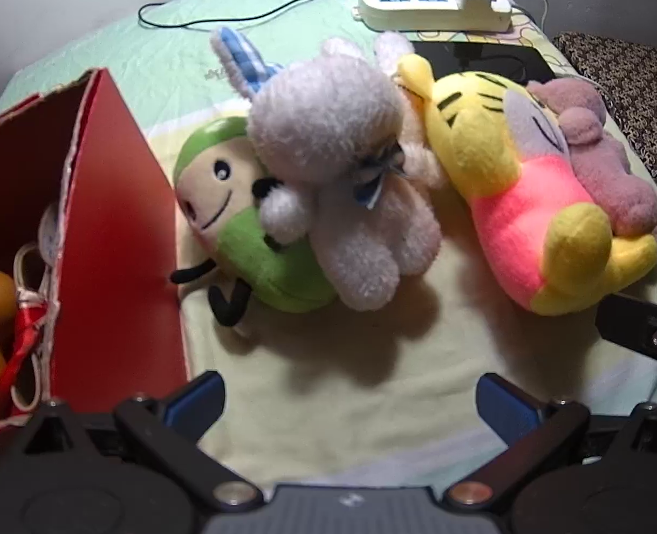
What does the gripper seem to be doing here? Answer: It seems to be getting ready to pick up one of the stuffed toys, perhaps to put it in the box.
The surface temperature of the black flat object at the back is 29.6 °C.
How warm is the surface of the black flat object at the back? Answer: 29.6 °C
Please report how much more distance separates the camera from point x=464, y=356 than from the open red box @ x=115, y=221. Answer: 40 mm.
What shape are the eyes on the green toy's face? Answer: They are round.
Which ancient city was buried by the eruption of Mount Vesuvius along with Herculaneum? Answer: Pompeii
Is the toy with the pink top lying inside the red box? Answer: No, it is lying on the cloth outside the box.
